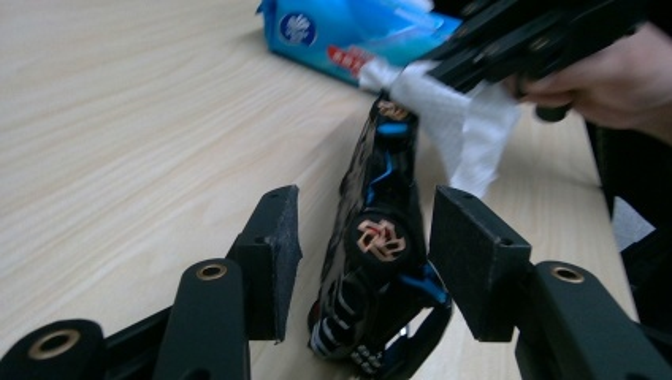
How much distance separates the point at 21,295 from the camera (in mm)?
133

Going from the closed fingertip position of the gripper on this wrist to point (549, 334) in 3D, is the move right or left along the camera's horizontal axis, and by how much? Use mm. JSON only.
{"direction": "right", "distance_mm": 26}

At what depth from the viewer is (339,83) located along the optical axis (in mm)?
328

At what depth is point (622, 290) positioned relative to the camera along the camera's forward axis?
22.8 cm

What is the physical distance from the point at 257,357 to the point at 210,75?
22.3 cm

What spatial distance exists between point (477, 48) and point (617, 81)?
0.293ft

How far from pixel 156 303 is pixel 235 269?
3.97 inches

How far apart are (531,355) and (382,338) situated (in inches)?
2.07

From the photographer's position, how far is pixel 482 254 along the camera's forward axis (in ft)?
0.245

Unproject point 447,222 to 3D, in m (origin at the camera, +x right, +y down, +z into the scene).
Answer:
(0.029, 0.008, 0.090)

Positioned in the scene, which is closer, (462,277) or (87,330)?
(87,330)

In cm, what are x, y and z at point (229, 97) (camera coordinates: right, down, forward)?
(-8.2, -7.1, 26.4)

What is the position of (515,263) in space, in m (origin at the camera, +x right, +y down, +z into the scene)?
(0.037, 0.015, 0.070)

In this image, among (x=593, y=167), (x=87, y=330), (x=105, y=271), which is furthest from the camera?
(x=593, y=167)

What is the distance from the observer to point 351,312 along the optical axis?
0.097 m

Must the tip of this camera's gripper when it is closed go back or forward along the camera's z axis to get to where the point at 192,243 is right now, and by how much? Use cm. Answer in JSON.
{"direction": "forward", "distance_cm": 5.5}

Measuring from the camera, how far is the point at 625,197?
0.333 meters

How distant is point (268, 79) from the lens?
0.296 meters

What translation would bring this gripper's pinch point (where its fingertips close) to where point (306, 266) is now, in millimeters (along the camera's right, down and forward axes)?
(-25, 32, 63)

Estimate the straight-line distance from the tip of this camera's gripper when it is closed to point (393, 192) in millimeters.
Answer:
13

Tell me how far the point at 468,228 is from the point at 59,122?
9.13 inches

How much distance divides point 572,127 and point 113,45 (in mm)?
478

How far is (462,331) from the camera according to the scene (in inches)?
6.83

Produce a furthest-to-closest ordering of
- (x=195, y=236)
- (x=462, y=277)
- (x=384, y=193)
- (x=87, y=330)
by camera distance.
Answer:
(x=195, y=236), (x=384, y=193), (x=462, y=277), (x=87, y=330)

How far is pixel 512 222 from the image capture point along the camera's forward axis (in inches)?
9.77

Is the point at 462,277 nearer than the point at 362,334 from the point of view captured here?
Yes
